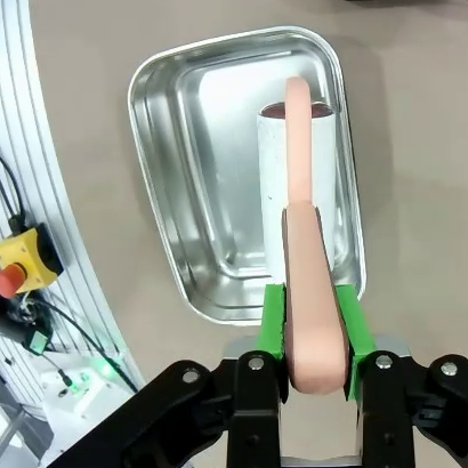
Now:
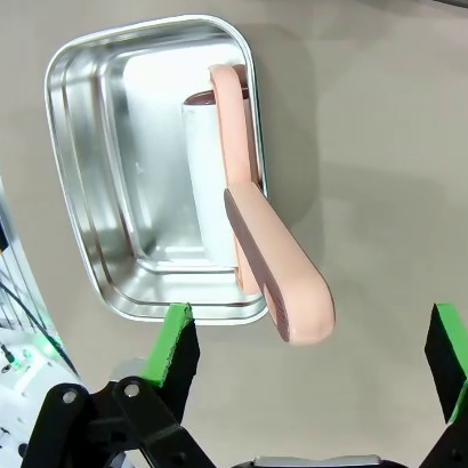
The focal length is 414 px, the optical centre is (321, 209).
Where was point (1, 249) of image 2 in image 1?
[57, 274]
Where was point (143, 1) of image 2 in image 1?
[214, 18]
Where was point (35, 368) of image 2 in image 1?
[94, 390]
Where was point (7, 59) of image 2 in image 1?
[72, 80]
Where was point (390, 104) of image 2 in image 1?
[454, 102]
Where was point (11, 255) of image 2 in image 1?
[67, 279]
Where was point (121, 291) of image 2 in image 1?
[206, 297]
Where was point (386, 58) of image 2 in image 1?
[447, 61]
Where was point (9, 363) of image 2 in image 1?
[67, 387]
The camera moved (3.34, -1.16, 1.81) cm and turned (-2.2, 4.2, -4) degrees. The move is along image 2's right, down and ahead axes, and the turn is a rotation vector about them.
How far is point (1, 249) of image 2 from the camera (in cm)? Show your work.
Match in image 1: (57, 274)
Lens distortion: too large to triangulate
Depth by eye ~ 45.9 cm
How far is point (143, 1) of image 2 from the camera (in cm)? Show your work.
Match in image 1: (214, 18)
Lens distortion: too large to triangulate
Depth by eye ~ 22.9 cm
